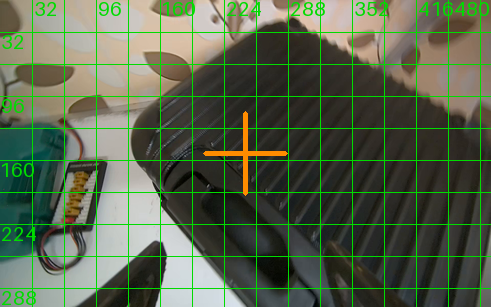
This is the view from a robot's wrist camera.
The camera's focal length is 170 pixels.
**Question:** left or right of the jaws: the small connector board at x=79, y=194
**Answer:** The answer is left.

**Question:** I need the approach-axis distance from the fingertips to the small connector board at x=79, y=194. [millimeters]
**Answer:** The small connector board at x=79, y=194 is 210 mm ahead.

